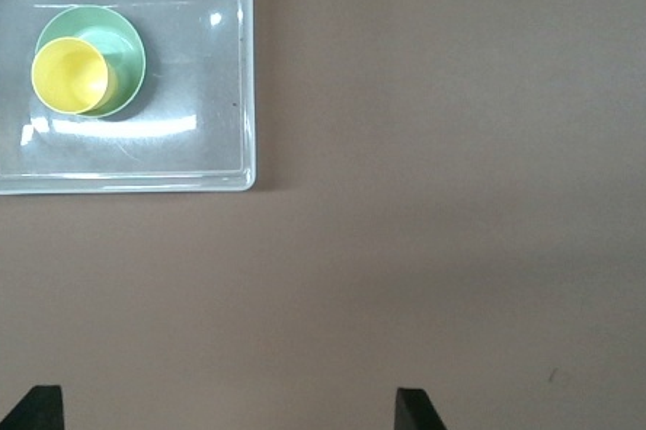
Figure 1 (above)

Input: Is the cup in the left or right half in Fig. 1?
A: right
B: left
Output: B
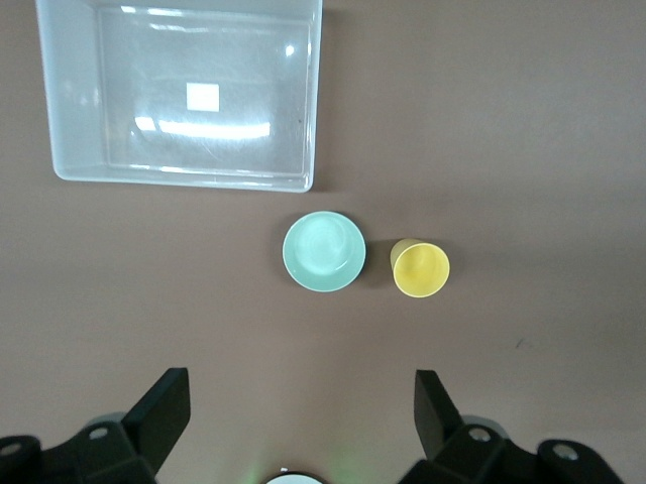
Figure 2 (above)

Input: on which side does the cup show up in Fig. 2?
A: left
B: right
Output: B
